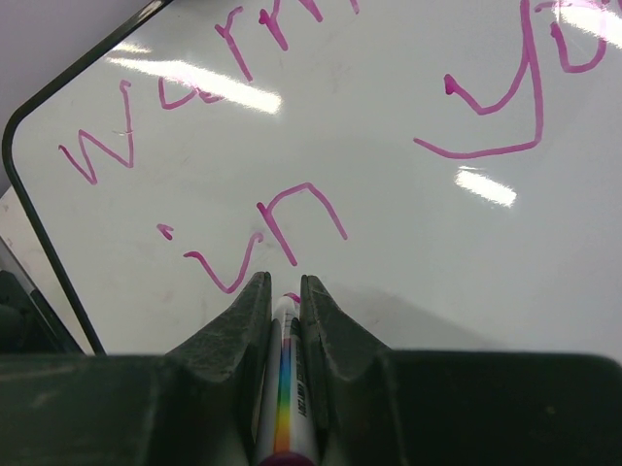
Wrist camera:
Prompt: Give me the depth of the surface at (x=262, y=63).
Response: Approx. 17.9cm.

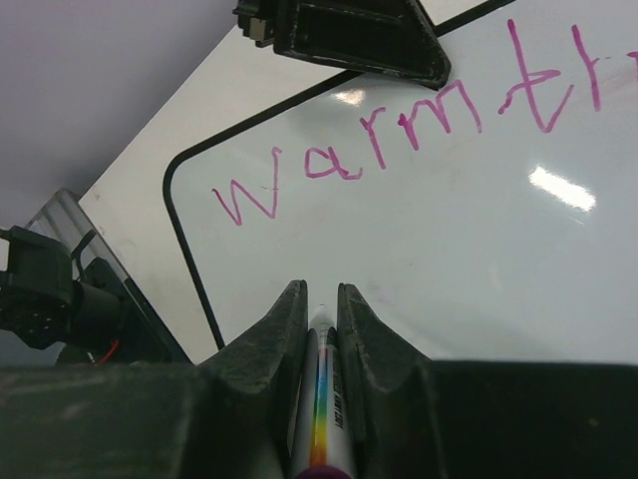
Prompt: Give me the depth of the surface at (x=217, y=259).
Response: Approx. 27.2cm.

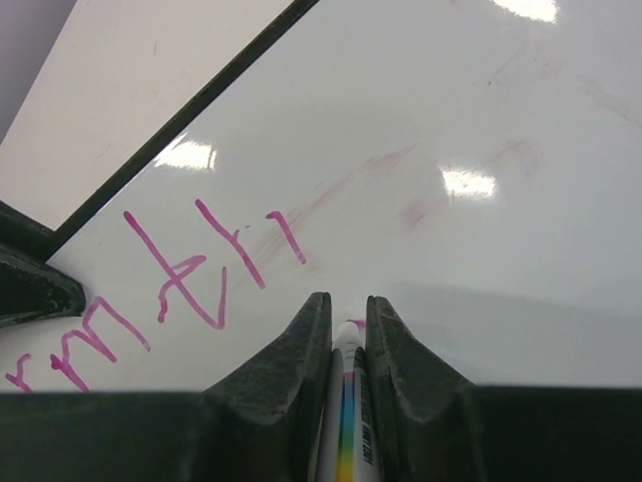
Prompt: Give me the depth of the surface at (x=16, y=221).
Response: Approx. 20.2cm.

